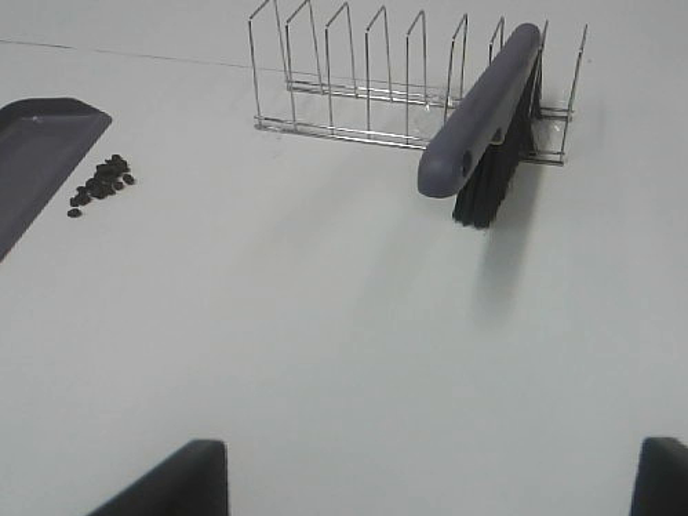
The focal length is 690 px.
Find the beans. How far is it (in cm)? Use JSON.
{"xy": [101, 181], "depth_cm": 59.9}
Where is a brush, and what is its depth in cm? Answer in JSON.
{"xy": [486, 116], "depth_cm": 45.6}
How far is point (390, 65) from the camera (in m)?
0.78
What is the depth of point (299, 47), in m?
0.80
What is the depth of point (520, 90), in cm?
56.1
